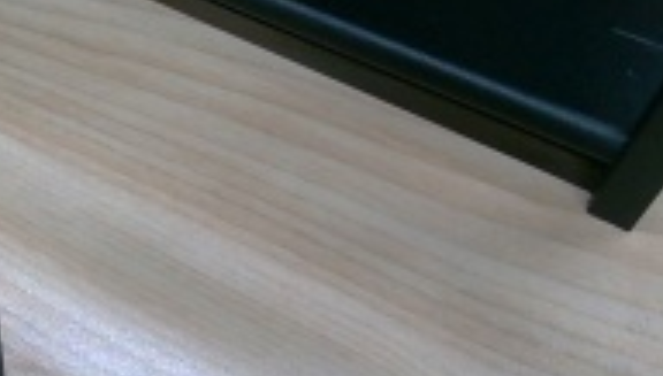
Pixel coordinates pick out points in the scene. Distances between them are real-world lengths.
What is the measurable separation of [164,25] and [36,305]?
4.34 inches

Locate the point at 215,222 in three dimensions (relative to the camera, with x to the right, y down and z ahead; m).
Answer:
(-0.030, 0.009, 0.194)

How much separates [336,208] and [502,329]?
5.3 cm

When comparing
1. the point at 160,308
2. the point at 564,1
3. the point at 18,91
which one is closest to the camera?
the point at 160,308

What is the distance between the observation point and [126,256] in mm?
182

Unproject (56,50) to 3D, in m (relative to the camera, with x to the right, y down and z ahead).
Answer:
(-0.085, -0.043, 0.227)

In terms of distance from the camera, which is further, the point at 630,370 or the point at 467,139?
the point at 467,139

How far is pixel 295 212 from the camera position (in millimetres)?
201

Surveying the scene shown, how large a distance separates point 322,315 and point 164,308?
3.8 centimetres

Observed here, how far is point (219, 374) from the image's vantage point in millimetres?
166

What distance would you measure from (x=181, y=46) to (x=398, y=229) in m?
0.09

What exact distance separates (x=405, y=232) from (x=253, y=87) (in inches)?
2.65

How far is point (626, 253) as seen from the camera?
0.695ft

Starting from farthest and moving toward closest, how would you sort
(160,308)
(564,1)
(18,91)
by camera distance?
(564,1) → (18,91) → (160,308)

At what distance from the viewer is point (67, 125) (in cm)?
20.8

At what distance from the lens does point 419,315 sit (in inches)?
7.33

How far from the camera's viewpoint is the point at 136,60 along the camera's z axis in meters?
0.23

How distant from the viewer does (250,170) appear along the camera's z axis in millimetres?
208

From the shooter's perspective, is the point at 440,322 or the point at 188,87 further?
the point at 188,87

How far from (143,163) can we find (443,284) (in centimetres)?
8.6

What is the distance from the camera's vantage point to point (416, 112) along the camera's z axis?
0.772 feet

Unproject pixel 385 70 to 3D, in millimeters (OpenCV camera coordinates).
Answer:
(17, -37, 241)
